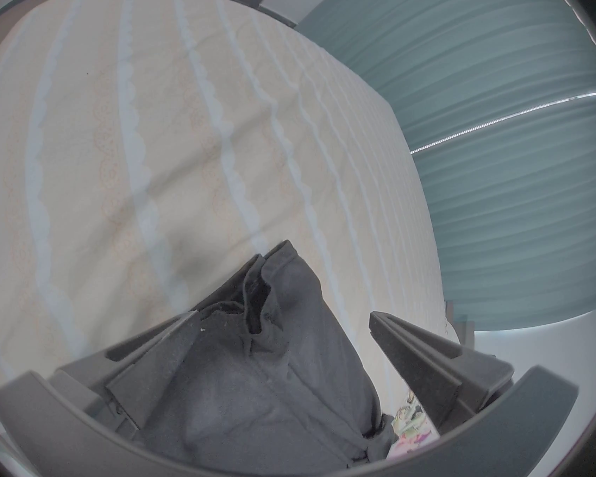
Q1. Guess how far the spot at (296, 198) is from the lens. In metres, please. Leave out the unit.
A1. 0.196

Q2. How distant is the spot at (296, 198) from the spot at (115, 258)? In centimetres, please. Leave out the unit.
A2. 16.9

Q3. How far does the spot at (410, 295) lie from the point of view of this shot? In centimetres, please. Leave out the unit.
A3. 45.3

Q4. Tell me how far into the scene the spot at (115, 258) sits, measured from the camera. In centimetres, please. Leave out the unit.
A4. 8.1

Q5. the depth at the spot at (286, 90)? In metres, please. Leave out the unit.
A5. 0.221

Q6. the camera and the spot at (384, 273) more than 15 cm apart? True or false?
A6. True

